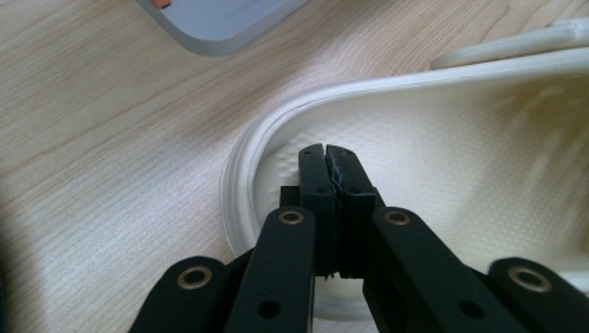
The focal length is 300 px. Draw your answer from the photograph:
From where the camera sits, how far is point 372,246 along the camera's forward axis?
0.247 ft

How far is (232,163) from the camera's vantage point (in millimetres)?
128

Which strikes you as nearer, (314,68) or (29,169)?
(29,169)

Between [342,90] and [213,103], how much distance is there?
6.1cm

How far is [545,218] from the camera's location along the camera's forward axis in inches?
6.47

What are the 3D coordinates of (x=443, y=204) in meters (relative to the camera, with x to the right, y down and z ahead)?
(0.076, 0.019, 0.153)

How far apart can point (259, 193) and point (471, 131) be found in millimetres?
123

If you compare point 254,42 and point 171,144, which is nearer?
point 171,144

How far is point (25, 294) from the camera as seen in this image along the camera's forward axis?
109 millimetres

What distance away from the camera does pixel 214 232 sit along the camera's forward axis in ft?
0.410

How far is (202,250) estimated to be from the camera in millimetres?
126

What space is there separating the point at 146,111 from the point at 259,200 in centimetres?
6.7

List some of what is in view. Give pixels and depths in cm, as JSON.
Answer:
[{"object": "clog", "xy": [445, 172], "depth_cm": 15.9}]

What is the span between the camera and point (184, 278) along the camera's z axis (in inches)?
2.33

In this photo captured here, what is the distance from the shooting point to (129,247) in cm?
12.0

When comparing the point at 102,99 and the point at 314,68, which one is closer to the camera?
the point at 102,99

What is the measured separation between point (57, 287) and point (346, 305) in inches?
4.19

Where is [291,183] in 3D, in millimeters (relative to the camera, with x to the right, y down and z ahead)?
(-2, 7, 131)
